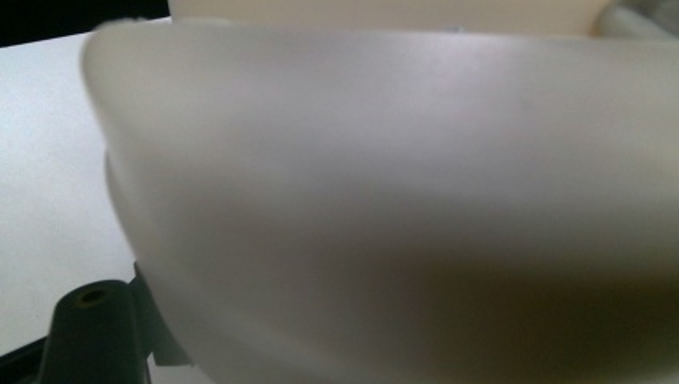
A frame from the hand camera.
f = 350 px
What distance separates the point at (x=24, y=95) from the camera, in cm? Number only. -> 24
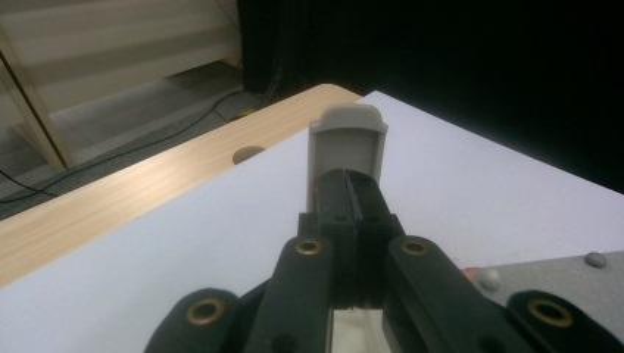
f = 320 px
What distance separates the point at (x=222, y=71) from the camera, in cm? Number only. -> 201
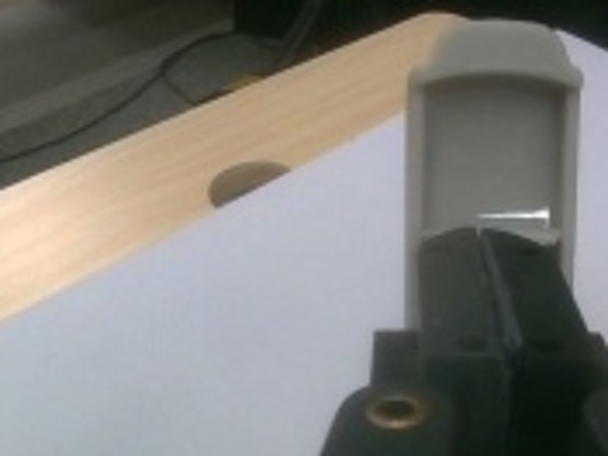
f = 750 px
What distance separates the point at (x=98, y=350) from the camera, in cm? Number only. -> 29
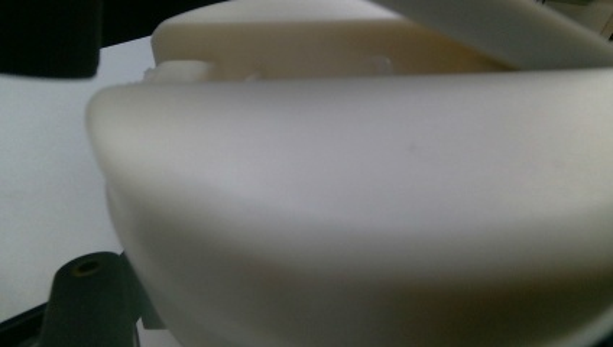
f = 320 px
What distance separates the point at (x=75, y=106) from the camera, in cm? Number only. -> 26
